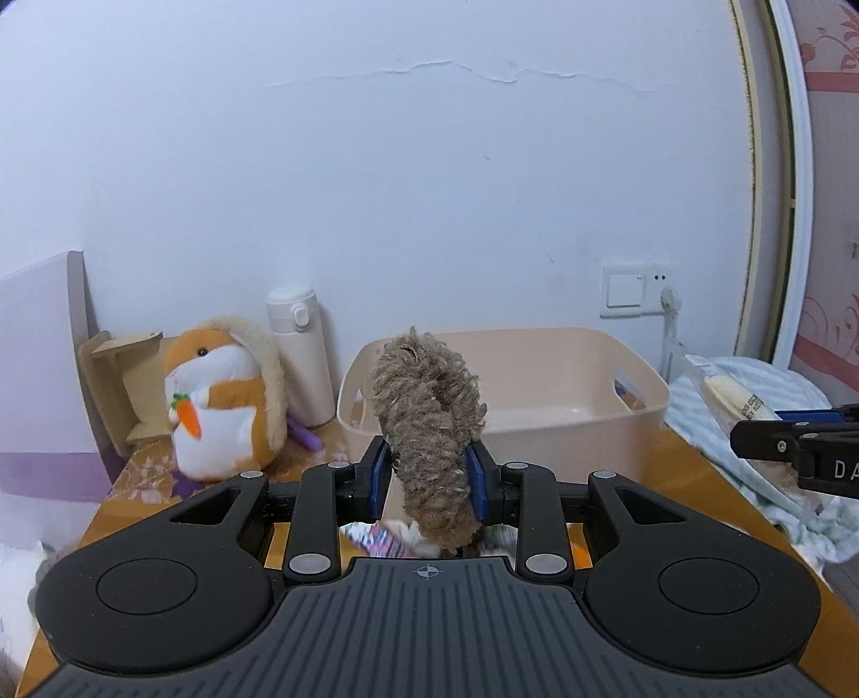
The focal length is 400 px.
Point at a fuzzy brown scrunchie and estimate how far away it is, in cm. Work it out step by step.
Position in the image: (430, 413)
Endpoints: (407, 334), (471, 540)
Apparent size = √((471 − 407)² + (540 − 334)²) = 216 px
Real size ≈ 7.6 cm
Distance from the camera = focal length × real size ÷ apparent size = 400 × 7.6 ÷ 216 = 14.1 cm
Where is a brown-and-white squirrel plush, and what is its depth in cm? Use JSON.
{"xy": [225, 386], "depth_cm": 37.1}
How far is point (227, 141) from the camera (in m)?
0.418
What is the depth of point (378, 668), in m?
0.039
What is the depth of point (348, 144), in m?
0.450
